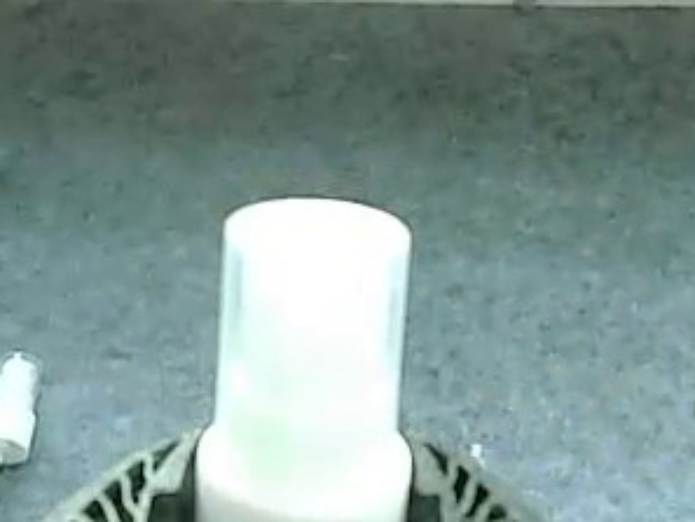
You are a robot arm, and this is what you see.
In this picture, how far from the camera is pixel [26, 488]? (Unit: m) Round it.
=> 0.41
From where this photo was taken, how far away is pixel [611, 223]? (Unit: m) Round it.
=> 0.46
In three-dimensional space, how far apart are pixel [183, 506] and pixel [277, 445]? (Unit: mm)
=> 14
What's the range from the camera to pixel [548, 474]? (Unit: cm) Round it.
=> 40
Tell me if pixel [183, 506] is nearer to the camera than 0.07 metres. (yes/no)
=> no
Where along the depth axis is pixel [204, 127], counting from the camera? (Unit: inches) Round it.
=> 20
